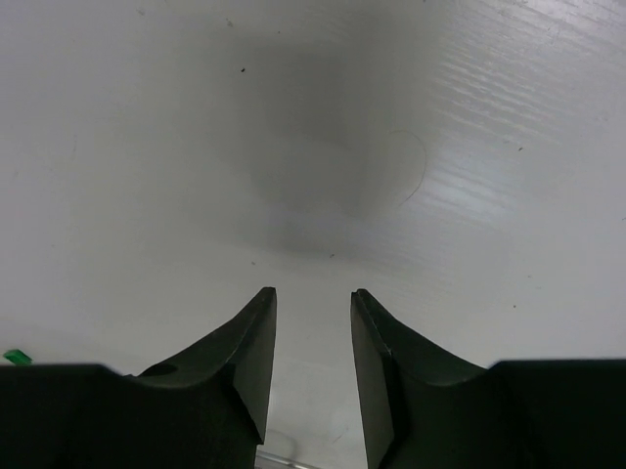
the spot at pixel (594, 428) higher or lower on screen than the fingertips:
lower
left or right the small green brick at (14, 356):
left
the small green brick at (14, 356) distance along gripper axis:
5 cm
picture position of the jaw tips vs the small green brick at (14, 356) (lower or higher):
higher
